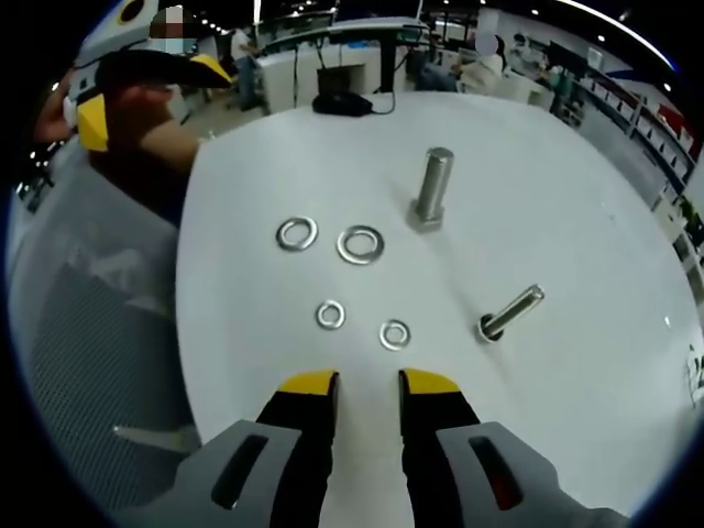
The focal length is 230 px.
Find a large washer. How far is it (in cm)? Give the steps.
Location: (362, 245)
Opposite edges: (336, 245), (383, 245)
Apparent size = 383 - 336 = 47 px
Actual size ≈ 3.6 cm
Distance = focal length * actual size / apparent size = 230 * 3.6 / 47 = 17.6 cm
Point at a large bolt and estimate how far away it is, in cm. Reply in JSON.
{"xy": [431, 187], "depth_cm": 15.4}
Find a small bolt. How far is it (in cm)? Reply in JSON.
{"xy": [508, 314], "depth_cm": 10.9}
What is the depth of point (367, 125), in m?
0.300
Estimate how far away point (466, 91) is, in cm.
139.1
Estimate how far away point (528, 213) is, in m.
0.201
